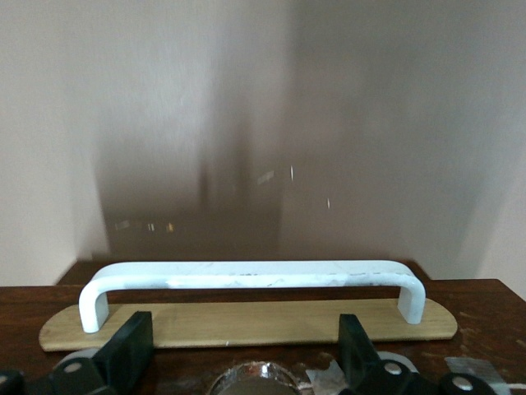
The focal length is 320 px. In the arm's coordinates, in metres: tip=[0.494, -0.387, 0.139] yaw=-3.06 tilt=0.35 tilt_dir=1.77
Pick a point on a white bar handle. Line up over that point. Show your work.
White bar handle: pixel (250, 276)
Going straight down, the gripper lands at: (246, 202)
Offset right in the picture: about 0.004 m
Offset up in the picture: about 0.021 m, ignoring height (the point only appears below the landing spot because of the viewpoint)
Picture right, in the arm's axes = (cos(yaw), sin(yaw)) = (cos(-3.06), sin(-3.06)) = (-0.997, -0.082)
Picture up, in the arm's axes = (-sin(yaw), cos(yaw)) = (0.082, -0.997)
Move = offset right * picture right + offset up * picture up = 0.004 * (-0.997, -0.082) + 0.021 * (0.082, -0.997) = (-0.002, -0.021) m
New position = tip + move = (0.494, -0.387) + (-0.002, -0.021) = (0.492, -0.408) m
Length of the move = sqrt((-0.002)^2 + (-0.021)^2) = 0.021 m
Lined up to begin with (within 0.02 m)? 0.021 >= 0.02, so no
